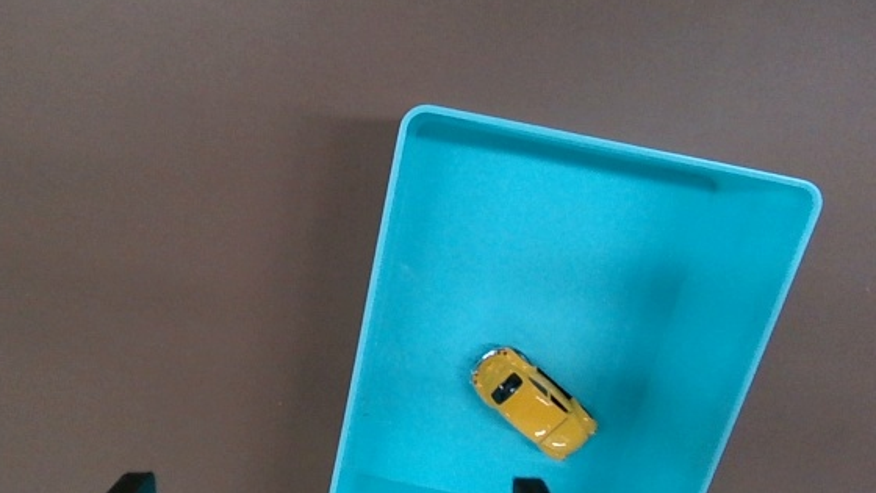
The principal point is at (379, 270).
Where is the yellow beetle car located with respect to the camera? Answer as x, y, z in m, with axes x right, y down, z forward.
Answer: (0.100, 0.087, 0.455)
